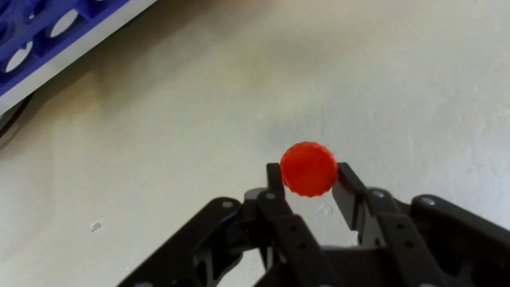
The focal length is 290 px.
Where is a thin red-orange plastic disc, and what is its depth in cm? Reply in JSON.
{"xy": [308, 168], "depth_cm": 15.5}
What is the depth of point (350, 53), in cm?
31.5
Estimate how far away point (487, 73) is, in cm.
25.4
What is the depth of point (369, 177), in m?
0.247
